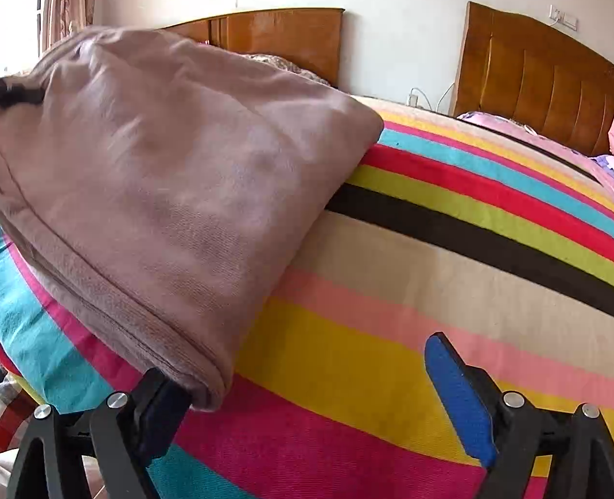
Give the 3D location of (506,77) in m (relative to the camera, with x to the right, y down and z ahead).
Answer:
(0.904, -0.807, 0.985)

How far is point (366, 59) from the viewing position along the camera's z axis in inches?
52.29

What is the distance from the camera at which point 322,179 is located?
175mm

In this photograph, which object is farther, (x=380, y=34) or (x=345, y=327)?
(x=380, y=34)

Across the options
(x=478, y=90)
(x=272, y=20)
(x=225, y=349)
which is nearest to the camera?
(x=225, y=349)

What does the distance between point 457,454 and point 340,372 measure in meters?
0.064

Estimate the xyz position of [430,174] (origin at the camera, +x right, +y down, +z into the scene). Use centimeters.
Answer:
(11.8, -7.3, 26.5)

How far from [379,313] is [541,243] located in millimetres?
169

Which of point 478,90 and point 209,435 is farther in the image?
point 478,90

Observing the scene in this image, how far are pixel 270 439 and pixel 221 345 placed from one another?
1.73 inches

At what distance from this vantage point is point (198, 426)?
0.326 feet

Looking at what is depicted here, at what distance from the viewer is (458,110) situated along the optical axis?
119.0cm

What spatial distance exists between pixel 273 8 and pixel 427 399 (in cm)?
183.8

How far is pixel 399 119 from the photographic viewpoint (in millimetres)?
394

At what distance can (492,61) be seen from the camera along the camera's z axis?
3.203 ft

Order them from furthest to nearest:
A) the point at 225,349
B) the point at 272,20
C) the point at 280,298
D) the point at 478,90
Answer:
the point at 272,20, the point at 478,90, the point at 280,298, the point at 225,349

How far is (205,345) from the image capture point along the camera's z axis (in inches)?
3.43

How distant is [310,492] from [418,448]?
1.79 inches

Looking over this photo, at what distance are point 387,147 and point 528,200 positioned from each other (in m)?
0.165

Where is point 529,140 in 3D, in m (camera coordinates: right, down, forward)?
(0.848, -0.433, 0.859)

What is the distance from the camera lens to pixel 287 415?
0.348ft

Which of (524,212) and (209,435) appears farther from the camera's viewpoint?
(524,212)

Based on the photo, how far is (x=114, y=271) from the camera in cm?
8.9
